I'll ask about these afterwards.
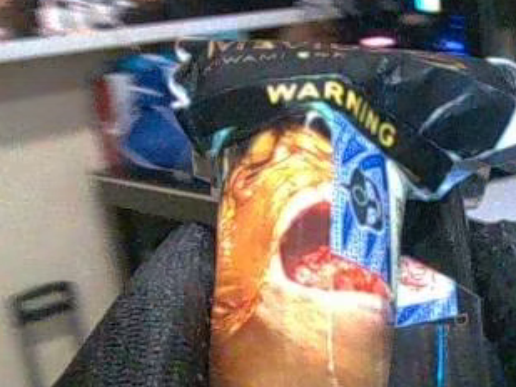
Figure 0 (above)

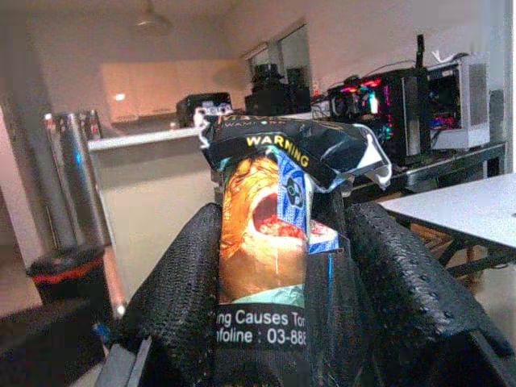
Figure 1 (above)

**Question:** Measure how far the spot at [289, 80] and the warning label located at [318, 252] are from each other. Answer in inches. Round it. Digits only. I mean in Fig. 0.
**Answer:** 1

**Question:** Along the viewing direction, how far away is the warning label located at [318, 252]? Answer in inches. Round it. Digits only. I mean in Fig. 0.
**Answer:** 3

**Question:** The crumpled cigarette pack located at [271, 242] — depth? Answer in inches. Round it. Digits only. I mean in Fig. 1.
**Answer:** 3

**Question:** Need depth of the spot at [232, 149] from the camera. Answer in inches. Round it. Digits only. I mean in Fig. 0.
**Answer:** 4

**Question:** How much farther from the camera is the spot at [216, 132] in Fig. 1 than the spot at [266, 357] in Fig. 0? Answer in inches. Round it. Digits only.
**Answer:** 1

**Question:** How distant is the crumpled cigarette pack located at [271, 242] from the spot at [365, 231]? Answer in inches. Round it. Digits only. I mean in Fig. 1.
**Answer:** 1

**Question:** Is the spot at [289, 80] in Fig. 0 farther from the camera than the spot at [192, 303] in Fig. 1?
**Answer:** Yes.

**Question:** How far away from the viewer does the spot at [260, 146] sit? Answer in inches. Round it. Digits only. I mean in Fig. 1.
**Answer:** 4

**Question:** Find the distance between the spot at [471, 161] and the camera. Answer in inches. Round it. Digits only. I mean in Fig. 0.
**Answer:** 4

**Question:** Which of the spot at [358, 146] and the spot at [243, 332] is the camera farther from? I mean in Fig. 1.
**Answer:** spot at [358, 146]

